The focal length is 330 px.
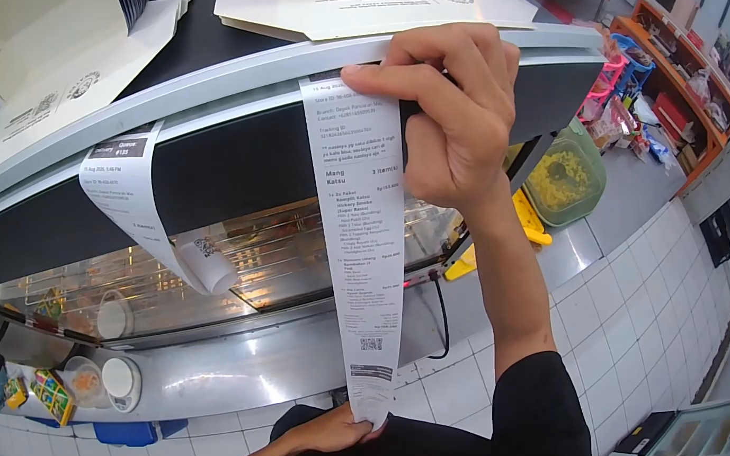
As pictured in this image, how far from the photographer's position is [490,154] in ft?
0.538

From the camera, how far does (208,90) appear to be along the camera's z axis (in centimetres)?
15.5

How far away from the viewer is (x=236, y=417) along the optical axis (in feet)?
4.432

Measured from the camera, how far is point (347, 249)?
0.227 m

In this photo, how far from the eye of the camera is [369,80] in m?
0.158

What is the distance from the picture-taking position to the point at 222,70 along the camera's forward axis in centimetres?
15.1

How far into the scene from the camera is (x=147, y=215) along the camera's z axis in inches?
6.34

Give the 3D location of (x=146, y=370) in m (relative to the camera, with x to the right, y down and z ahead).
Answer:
(-0.541, 0.389, 0.640)

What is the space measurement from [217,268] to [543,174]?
96.7 centimetres

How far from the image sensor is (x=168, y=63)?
190mm

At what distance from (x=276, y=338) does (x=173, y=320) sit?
0.259 metres

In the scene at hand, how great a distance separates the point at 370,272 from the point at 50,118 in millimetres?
296

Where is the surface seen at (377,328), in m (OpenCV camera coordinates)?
(0.013, 0.090, 0.282)

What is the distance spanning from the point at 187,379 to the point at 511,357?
2.337ft

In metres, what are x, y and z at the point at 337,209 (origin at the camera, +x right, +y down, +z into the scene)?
(-0.018, -0.012, 0.208)

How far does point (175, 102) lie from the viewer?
0.151 m

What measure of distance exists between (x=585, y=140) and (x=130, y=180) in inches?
46.58
